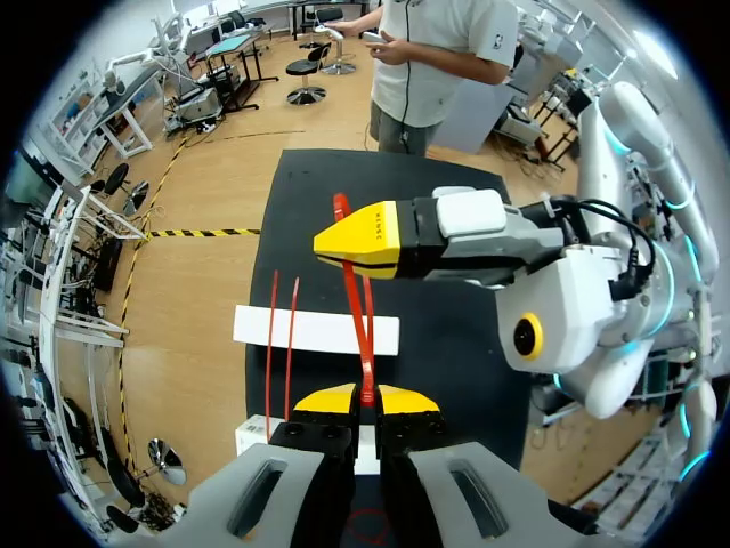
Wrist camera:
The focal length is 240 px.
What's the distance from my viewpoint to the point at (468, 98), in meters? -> It's roughly 1.163 m from the lens.
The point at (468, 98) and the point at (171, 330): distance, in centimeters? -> Straight line: 242.5 cm.
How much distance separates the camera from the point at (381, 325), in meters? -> That's 0.388 m.
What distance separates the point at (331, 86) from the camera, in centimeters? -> Roughly 179.4 cm.
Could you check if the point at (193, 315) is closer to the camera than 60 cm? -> no
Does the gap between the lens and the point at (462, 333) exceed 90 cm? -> no
